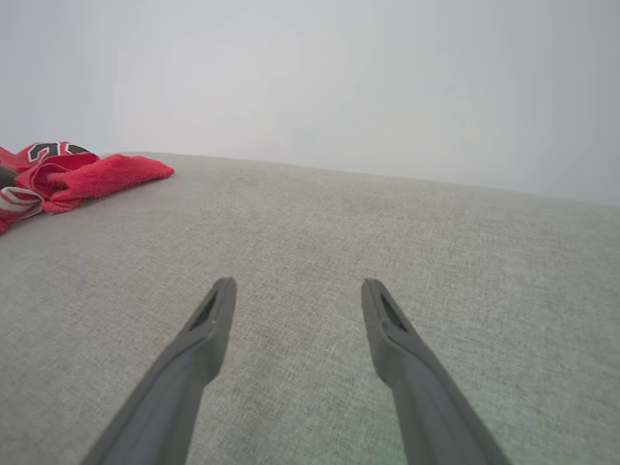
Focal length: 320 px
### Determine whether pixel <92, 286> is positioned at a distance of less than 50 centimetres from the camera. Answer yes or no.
yes

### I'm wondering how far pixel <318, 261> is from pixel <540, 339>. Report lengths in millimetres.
Pixel <540, 339> and pixel <318, 261> sit about 117 millimetres from each other.

